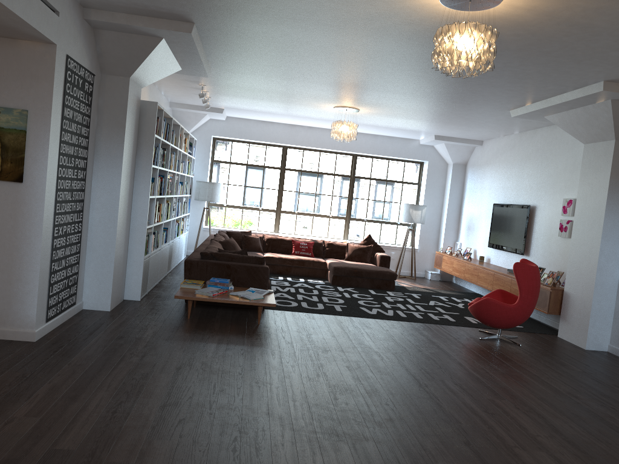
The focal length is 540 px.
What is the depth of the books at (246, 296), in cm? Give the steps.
Edge pixels: (231, 292), (263, 298)
Physical span ≈ 37.7 cm
Span in pixels = sqrt((263 - 231)^2 + (298 - 292)^2) = 33 px
Depth = focal length * physical span / span in pixels = 540 * 37.7 / 33 = 616.9 cm
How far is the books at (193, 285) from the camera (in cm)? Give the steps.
Edge pixels: (181, 283), (204, 285)
Physical span ≈ 27.8 cm
Span in pixels = sqrt((204 - 181)^2 + (285 - 283)^2) = 23 px
Depth = focal length * physical span / span in pixels = 540 * 27.8 / 23 = 652.7 cm
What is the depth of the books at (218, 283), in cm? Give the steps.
Edge pixels: (206, 282), (233, 285)
Physical span ≈ 32.9 cm
Span in pixels = sqrt((233 - 206)^2 + (285 - 282)^2) = 27 px
Depth = focal length * physical span / span in pixels = 540 * 32.9 / 27 = 658.0 cm
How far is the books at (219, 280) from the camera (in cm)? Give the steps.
Edge pixels: (209, 279), (230, 281)
Physical span ≈ 25.4 cm
Span in pixels = sqrt((230 - 209)^2 + (281 - 279)^2) = 21 px
Depth = focal length * physical span / span in pixels = 540 * 25.4 / 21 = 653.1 cm
